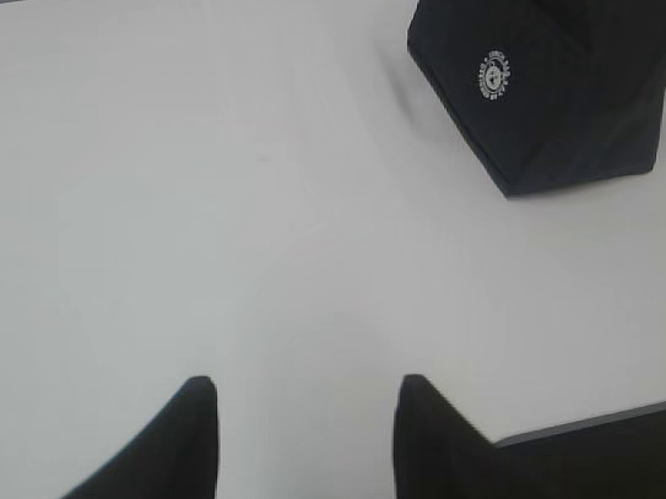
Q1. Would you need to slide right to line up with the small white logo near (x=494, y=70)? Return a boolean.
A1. true

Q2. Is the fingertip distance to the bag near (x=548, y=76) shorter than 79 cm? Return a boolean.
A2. true

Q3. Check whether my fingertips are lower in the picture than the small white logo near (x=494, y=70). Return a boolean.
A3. true

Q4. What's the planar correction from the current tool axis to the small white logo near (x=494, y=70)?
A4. right by 13.8 cm; up by 4.6 cm

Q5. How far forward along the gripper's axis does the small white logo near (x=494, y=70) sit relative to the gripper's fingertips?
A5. 35.6 cm

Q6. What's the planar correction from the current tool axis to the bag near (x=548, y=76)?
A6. right by 15.8 cm; up by 4.6 cm

